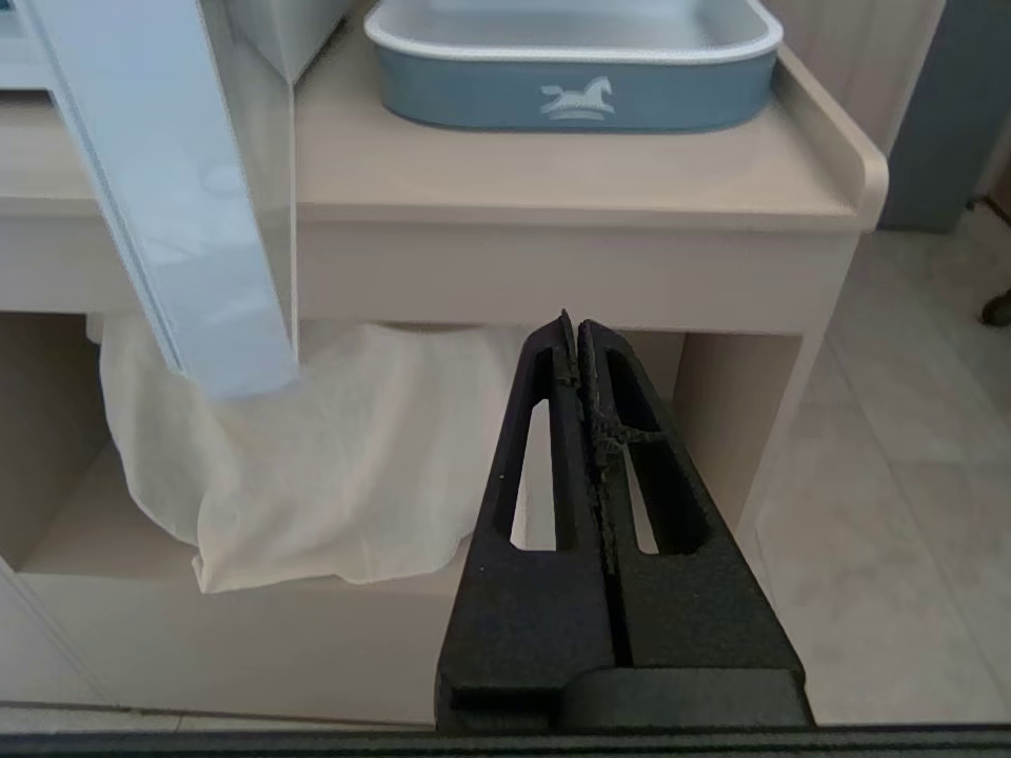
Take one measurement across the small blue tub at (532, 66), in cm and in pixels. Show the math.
Actual span ≈ 30.4 cm
Edges: (381, 66), (773, 66)
Span in pixels = 773 - 381 = 392 px
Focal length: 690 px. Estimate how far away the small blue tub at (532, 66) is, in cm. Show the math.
Distance = focal length · actual span / span in pixels = 690 · 30.4 / 392 = 53.5 cm
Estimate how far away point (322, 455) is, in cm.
73.0
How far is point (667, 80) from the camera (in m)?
0.51
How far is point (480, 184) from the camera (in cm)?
46.8
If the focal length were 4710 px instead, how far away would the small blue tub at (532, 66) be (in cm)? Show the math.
Distance = focal length · actual span / span in pixels = 4710 · 30.4 / 392 = 365.3 cm
